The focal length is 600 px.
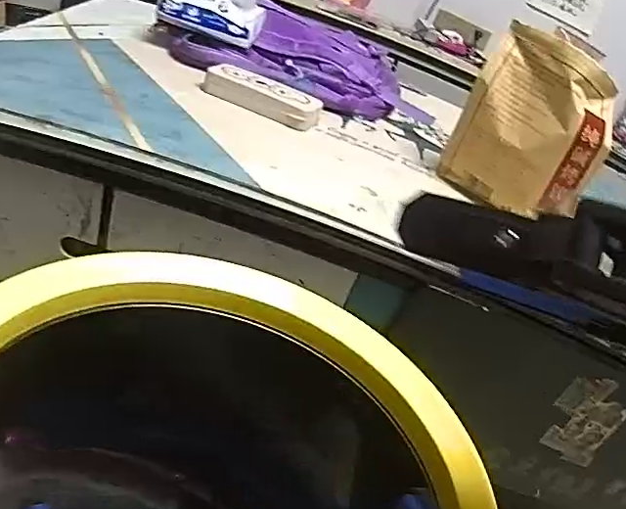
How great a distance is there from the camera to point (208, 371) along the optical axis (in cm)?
34.7

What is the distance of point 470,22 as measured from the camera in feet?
6.339

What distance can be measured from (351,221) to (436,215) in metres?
0.459

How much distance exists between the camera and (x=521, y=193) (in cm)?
75.6

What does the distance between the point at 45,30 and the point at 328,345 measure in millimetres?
811

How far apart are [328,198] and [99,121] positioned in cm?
26.9

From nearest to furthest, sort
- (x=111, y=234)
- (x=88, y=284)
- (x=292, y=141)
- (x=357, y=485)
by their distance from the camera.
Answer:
(x=88, y=284)
(x=357, y=485)
(x=111, y=234)
(x=292, y=141)

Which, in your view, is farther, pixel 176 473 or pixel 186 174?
pixel 186 174

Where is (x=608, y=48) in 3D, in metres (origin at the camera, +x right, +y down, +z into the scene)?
(1.055, -0.758, 1.867)

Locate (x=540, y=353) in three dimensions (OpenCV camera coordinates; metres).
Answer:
(0.268, 0.105, 0.663)

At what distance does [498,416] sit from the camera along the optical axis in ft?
2.366

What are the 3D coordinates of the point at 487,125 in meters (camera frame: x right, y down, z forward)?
(0.226, -0.169, 0.744)

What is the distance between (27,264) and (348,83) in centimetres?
54.5

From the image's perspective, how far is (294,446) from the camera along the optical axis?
355 millimetres

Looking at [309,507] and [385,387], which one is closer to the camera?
[385,387]

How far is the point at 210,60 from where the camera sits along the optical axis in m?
0.869

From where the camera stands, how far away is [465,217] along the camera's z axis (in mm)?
164

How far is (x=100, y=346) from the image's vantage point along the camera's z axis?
310 mm

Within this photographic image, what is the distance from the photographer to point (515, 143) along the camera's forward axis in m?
0.730

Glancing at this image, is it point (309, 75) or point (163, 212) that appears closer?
point (163, 212)

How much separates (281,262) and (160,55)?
1.452 feet

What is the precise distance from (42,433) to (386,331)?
45.0 centimetres

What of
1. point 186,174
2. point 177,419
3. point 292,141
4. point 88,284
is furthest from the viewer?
point 292,141
